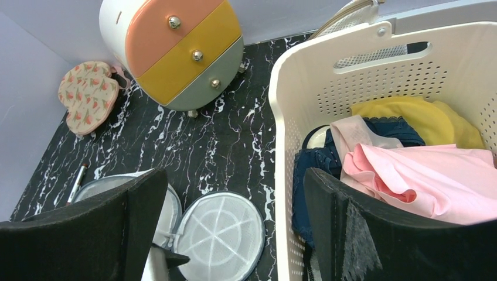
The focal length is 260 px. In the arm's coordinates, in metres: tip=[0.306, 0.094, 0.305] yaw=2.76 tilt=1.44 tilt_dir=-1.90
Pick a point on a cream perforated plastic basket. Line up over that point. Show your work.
Cream perforated plastic basket: pixel (448, 73)
Where the gripper would land: (287, 224)
Offset right in the image ≈ 0.221 m
Offset up in the image ≈ 0.180 m
Image right, in the arm's axes = (cos(yaw), sin(yaw)) = (cos(2.76), sin(2.76)) = (-0.928, 0.372)
Image up, in the arm's axes = (-sin(yaw), cos(yaw)) = (-0.372, -0.928)
Move = offset right * image right + offset up * image up = 0.221 * (-0.928, 0.372) + 0.180 * (-0.372, -0.928) = (-0.272, -0.085) m
Target = tip + move = (0.306, 0.094) + (-0.272, -0.085) = (0.034, 0.009) m
Length of the move = sqrt((-0.272)^2 + (-0.085)^2) = 0.285 m
Already lined up (within 0.02 m)? 0.285 >= 0.02, so no
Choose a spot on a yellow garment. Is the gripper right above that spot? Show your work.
Yellow garment: pixel (442, 128)
Where the gripper would land: (287, 224)
Offset right in the image ≈ 0.205 m
Offset up in the image ≈ 0.125 m
Image right, in the arm's axes = (cos(yaw), sin(yaw)) = (cos(2.76), sin(2.76)) = (-0.928, 0.372)
Image up, in the arm's axes = (-sin(yaw), cos(yaw)) = (-0.372, -0.928)
Move = offset right * image right + offset up * image up = 0.205 * (-0.928, 0.372) + 0.125 * (-0.372, -0.928) = (-0.237, -0.040) m
Target = tip + move = (0.306, 0.094) + (-0.237, -0.040) = (0.069, 0.054) m
Length of the move = sqrt((-0.237)^2 + (-0.040)^2) = 0.240 m
Lined up (within 0.02 m)? 0.240 >= 0.02, so no
